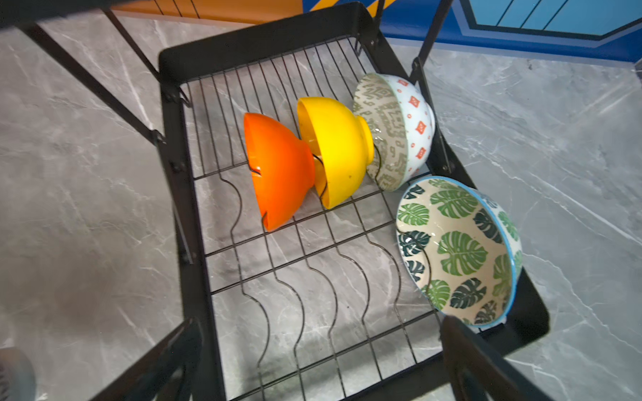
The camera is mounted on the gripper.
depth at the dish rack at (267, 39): 0.33m.
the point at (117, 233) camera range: 0.29m.
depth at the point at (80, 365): 0.25m.
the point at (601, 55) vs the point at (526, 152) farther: The point at (601, 55).
